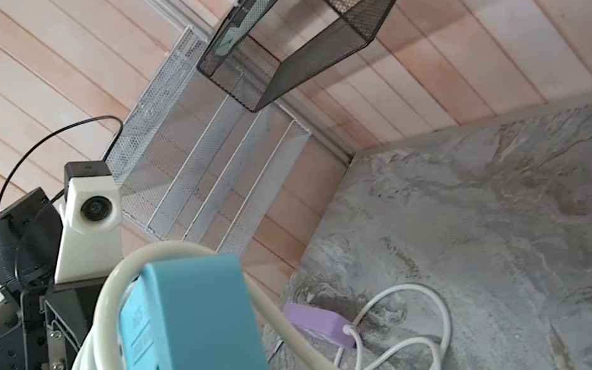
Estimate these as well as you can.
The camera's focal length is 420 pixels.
<question>Checking: how far is pixel [503, 341] from my camera right now?
(A) 18.6 inches
(B) 63.8 inches
(C) 34.4 inches</question>
<answer>(A) 18.6 inches</answer>
<question>Tell me the distance from the viewpoint to pixel [23, 53].
(A) 29.2 inches
(B) 13.4 inches
(C) 137.7 inches
(D) 63.4 inches</question>
<answer>(A) 29.2 inches</answer>
<question>Compute the norm of the vector from pixel [74, 204] to pixel [139, 4].
(A) 40.7 inches
(B) 28.5 inches</question>
<answer>(B) 28.5 inches</answer>
